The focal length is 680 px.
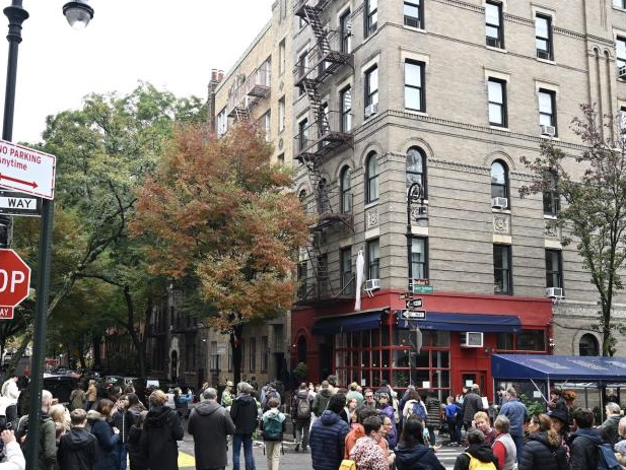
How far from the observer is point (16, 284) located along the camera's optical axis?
730cm

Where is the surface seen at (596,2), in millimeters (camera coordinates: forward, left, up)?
(32957, -13232, 10840)

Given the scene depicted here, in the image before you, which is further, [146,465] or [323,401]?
[323,401]

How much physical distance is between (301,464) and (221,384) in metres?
24.7

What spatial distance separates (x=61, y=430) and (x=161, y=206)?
20811 mm

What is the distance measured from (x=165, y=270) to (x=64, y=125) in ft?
39.5

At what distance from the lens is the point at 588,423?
8.23 m

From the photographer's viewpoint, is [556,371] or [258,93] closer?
[556,371]

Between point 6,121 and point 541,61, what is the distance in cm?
2741

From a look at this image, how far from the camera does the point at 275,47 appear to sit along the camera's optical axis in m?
39.7

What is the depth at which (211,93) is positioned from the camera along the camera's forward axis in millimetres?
51674

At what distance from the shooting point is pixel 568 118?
31460 mm

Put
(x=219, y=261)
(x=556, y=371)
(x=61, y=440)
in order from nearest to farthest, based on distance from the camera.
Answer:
(x=61, y=440) < (x=556, y=371) < (x=219, y=261)

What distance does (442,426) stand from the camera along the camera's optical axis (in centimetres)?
2271

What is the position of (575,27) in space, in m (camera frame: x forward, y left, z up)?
(32.39, -12.10, 9.51)

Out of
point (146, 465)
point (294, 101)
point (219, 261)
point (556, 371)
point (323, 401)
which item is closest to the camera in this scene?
point (146, 465)

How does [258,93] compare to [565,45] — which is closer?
[565,45]

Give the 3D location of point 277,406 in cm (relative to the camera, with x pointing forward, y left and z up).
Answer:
(1369, 72, -348)

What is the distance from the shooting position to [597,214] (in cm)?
2610

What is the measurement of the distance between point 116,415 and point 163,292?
27142 millimetres

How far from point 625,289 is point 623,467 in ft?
81.1

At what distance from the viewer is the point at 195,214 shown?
28220 mm

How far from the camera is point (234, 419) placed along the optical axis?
13.8 m
